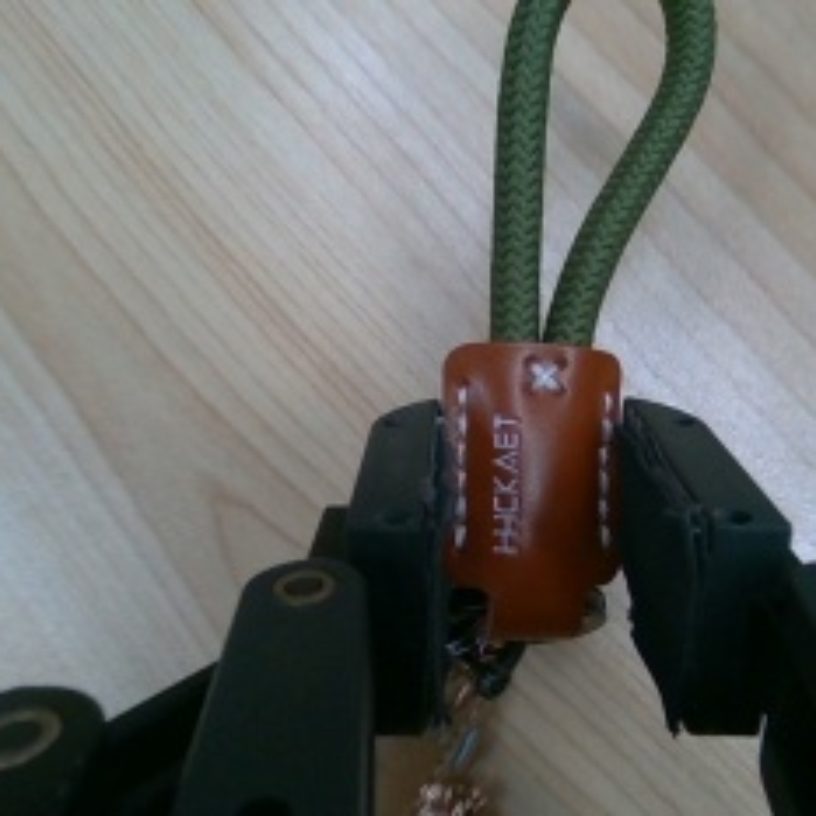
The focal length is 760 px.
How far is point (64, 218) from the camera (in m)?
0.147
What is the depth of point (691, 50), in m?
0.108
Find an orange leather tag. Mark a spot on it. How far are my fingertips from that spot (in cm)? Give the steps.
Where the fingertips would meet: pixel (528, 464), depth ≈ 11.2 cm
Orange leather tag: pixel (527, 393), depth ≈ 9.6 cm
Ahead = object depth - fingertip depth = 9.6 - 11.2 = -1.6 cm
Right of the fingertips ≈ -0.1 cm
Down from the fingertips ≈ -1.0 cm
Total distance = √(ahead² + right² + down²) = √((-1.6)² + (-0.1)² + (-1.0)²) = 1.9 cm
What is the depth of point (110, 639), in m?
0.136
